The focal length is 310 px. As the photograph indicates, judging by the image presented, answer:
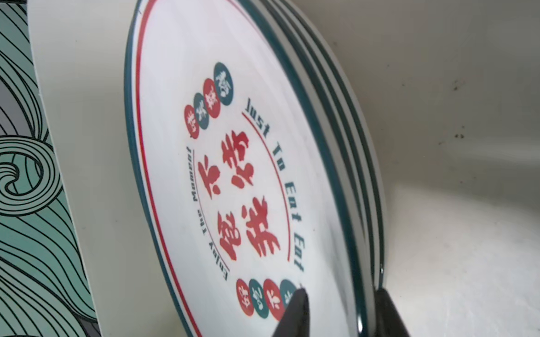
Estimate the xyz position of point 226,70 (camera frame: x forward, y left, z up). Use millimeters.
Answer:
(137, 18, 40)

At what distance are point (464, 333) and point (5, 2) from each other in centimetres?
69.8

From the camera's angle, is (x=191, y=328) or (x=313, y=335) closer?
(x=313, y=335)

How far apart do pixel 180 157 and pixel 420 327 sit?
155 millimetres

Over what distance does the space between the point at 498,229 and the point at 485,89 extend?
0.043 metres

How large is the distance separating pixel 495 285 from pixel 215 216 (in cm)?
14.7

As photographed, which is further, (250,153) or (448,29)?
(250,153)

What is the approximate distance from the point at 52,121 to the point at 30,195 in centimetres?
42.7

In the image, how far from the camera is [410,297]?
4.98 inches

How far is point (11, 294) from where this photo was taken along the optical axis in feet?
1.915

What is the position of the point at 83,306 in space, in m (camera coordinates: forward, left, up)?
(0.636, 0.303, -0.211)

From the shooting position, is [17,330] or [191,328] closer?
[191,328]

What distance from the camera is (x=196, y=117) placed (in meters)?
0.178

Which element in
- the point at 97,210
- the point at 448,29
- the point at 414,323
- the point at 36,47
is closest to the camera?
the point at 448,29

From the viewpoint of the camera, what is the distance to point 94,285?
9.75 inches

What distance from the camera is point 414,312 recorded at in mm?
127

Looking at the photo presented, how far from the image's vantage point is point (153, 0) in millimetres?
143

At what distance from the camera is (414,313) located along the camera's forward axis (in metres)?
0.127

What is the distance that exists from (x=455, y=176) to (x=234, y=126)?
0.319ft

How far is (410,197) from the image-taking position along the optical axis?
11.4 cm

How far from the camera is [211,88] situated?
15.3cm

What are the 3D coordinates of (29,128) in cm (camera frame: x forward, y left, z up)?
(57.4, 36.5, 6.5)

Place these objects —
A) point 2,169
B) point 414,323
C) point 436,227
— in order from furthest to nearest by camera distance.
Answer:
point 2,169 → point 414,323 → point 436,227
